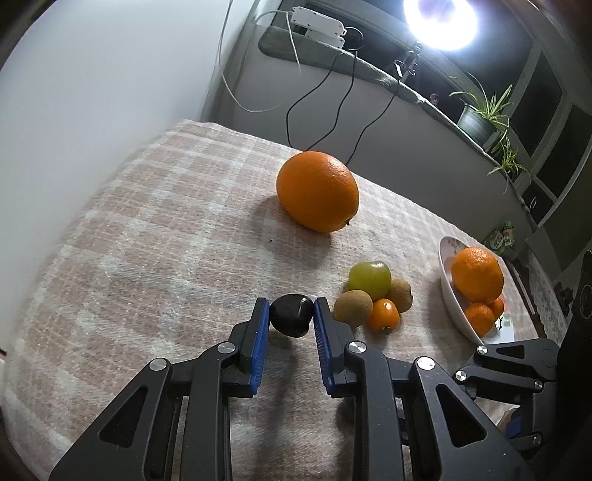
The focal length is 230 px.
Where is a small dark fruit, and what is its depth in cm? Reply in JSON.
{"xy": [291, 320], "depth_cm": 11.2}
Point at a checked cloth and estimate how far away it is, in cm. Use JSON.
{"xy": [147, 241], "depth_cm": 13.2}
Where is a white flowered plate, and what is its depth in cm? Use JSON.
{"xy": [446, 285], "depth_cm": 17.7}
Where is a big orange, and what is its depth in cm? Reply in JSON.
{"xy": [318, 190], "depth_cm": 16.8}
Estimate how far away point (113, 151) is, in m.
0.16
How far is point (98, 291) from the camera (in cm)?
9.6
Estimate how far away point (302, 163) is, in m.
0.17
